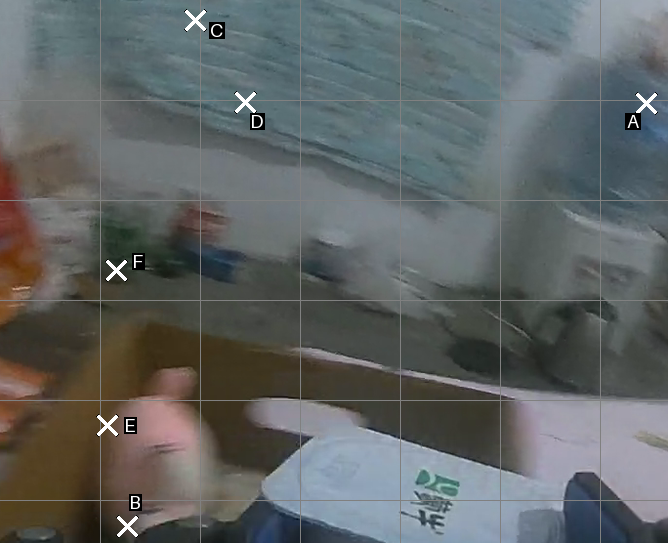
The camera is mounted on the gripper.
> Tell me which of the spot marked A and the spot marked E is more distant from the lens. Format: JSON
{"estimate": "spot marked A"}
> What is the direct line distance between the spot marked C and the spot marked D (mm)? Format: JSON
{"estimate_mm": 245}
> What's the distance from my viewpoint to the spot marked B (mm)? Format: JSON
{"estimate_mm": 410}
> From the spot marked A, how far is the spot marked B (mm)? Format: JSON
{"estimate_mm": 1552}
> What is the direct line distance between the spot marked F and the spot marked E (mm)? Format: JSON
{"estimate_mm": 1338}
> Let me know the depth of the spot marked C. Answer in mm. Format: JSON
{"estimate_mm": 1709}
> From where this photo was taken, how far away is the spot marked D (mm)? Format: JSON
{"estimate_mm": 1795}
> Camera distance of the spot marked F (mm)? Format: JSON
{"estimate_mm": 1750}
